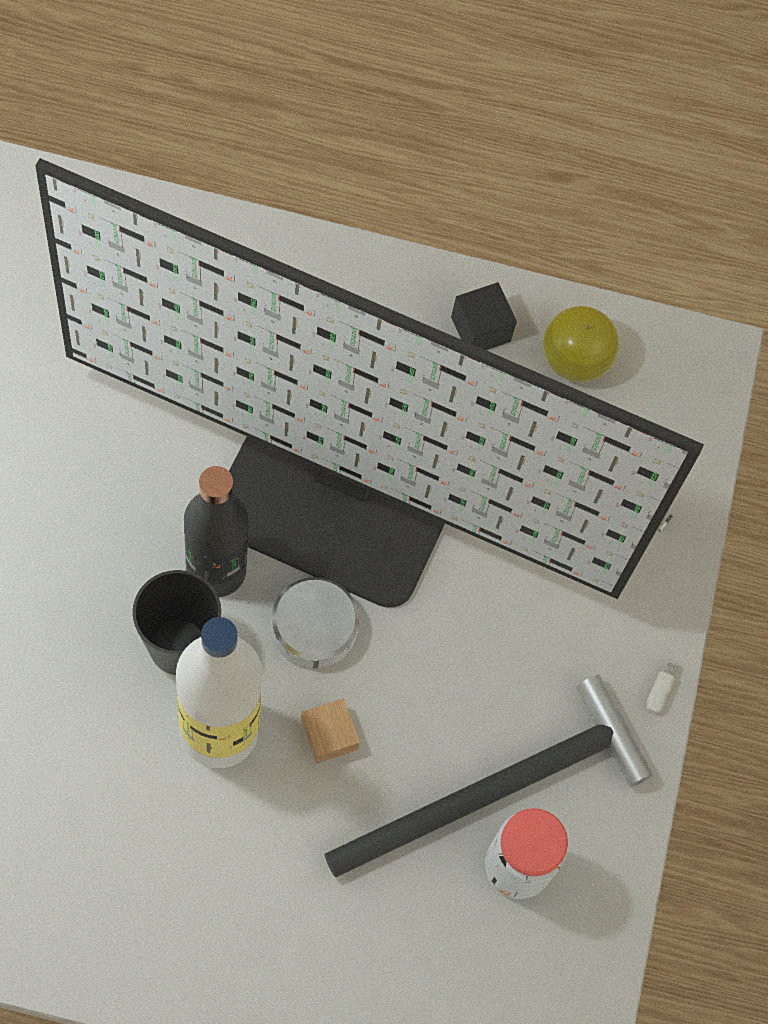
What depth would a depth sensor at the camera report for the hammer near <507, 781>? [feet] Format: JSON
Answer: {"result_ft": 6}
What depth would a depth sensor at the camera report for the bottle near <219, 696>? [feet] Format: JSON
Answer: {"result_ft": 6}
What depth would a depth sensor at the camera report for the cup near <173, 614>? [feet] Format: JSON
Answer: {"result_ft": 6}
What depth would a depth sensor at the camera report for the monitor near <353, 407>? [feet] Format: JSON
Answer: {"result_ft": 6}
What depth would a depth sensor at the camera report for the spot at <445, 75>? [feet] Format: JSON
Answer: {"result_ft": 10}
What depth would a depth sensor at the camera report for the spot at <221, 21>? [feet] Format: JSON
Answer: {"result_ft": 10}
